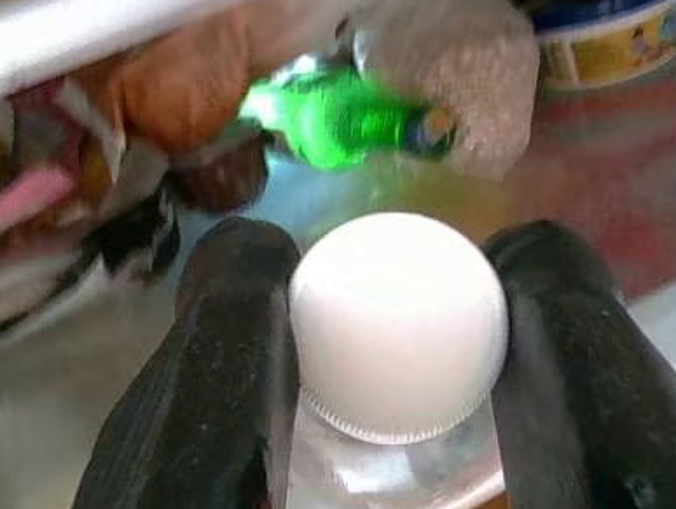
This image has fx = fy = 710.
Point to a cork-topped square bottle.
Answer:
I can't see the cork-topped square bottle here.
At which pixel can you see the green bottle, and how far away, in cm?
Answer:
x=346, y=118, 42.8 cm
Where in the image do you see the yellow tub, and how far from the camera (in cm)?
Answer:
x=613, y=35, 41.3 cm
